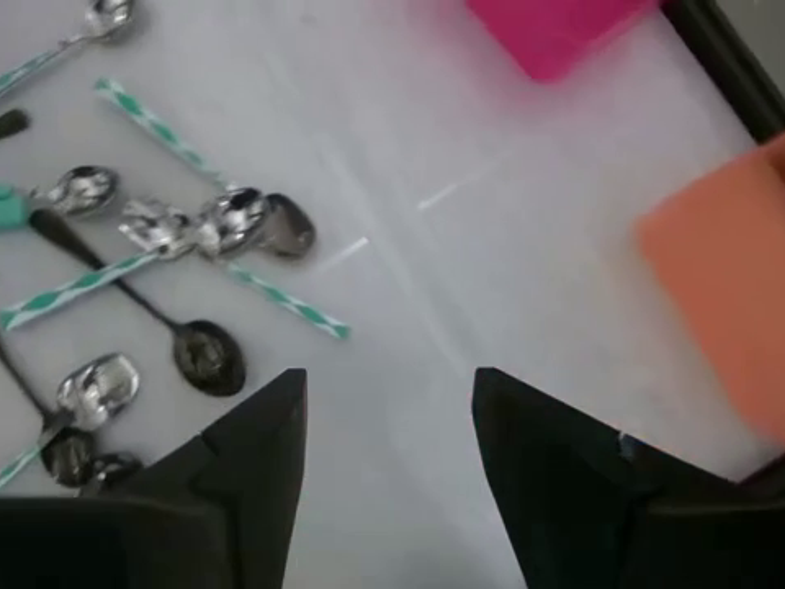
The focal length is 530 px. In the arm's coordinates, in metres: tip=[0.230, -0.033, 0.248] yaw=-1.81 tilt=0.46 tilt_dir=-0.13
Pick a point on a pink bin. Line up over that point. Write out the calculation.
Pink bin: pixel (548, 31)
Going straight down, the gripper lands at: (372, 361)
Offset right in the picture ~ 0.113 m
Offset up in the picture ~ 0.209 m
Picture right, in the arm's axes = (cos(yaw), sin(yaw)) = (cos(-1.81), sin(-1.81)) = (-0.237, -0.972)
Picture up, in the arm's axes = (-sin(yaw), cos(yaw)) = (0.972, -0.237)
Move = offset right * picture right + offset up * picture up = 0.113 * (-0.237, -0.972) + 0.209 * (0.972, -0.237) = (0.176, -0.159) m
Target = tip + move = (0.230, -0.033) + (0.176, -0.159) = (0.406, -0.192) m
Length of the move = sqrt(0.176**2 + (-0.159)**2) = 0.237 m
Already lined up (within 0.02 m)? 0.237 >= 0.02, so no
